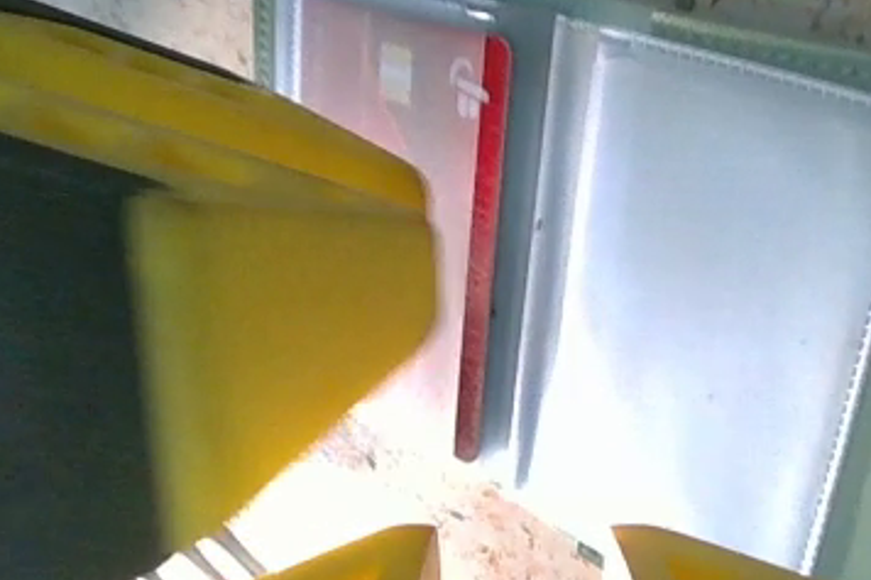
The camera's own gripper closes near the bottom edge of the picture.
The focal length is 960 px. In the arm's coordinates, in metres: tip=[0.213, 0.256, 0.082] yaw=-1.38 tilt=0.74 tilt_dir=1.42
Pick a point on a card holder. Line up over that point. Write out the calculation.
Card holder: at (666, 272)
Where the gripper would land: (815, 369)
Error right in the image ≈ -0.027 m
Error up in the image ≈ 0.010 m
Image right, in the arm's axes = (cos(yaw), sin(yaw)) = (cos(-1.38), sin(-1.38)) = (0.190, -0.982)
Image up, in the arm's axes = (-sin(yaw), cos(yaw)) = (0.982, 0.190)
Move = error right * image right + error up * image up = -0.027 * (0.190, -0.982) + 0.010 * (0.982, 0.190) = (0.005, 0.028) m
New position = tip + move = (0.213, 0.256) + (0.005, 0.028) = (0.218, 0.284) m
Length of the move = sqrt(0.005^2 + 0.028^2) = 0.028 m
Lined up before moving (within 0.02 m)? 0.028 >= 0.02, so no
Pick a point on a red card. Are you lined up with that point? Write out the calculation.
Red card: at (480, 231)
Where the gripper would land: (815, 369)
Error right in the image ≈ -0.062 m
Error up in the image ≈ 0.013 m
Image right, in the arm's axes = (cos(yaw), sin(yaw)) = (cos(-1.38), sin(-1.38)) = (0.190, -0.982)
Image up, in the arm's axes = (-sin(yaw), cos(yaw)) = (0.982, 0.190)
Move = error right * image right + error up * image up = -0.062 * (0.190, -0.982) + 0.013 * (0.982, 0.190) = (0.001, 0.063) m
New position = tip + move = (0.213, 0.256) + (0.001, 0.063) = (0.214, 0.319) m
Length of the move = sqrt(0.001^2 + 0.063^2) = 0.063 m
Lined up (within 0.02 m)? 0.063 >= 0.02, so no
